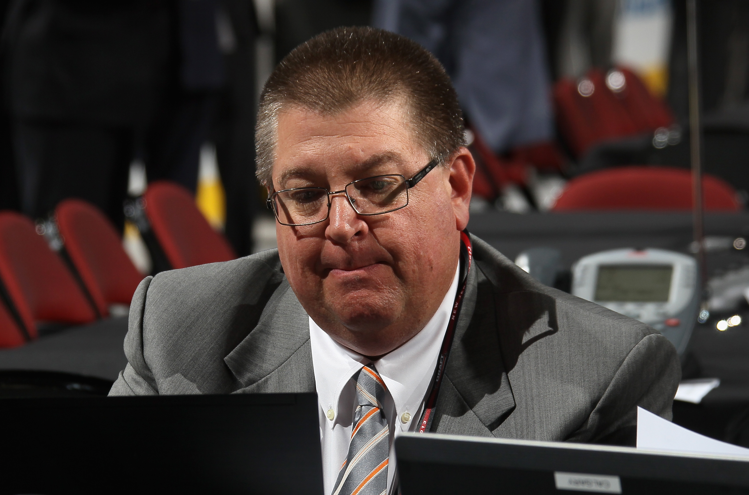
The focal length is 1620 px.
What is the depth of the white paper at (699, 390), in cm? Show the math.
Opposite edges: (678, 386), (719, 384)
Actual size ≈ 7.5 cm
Size in pixels = √((719 − 678)² + (386 − 384)²) = 41 px
Distance = focal length × actual size / size in pixels = 1620 × 7.5 / 41 = 296.3 cm
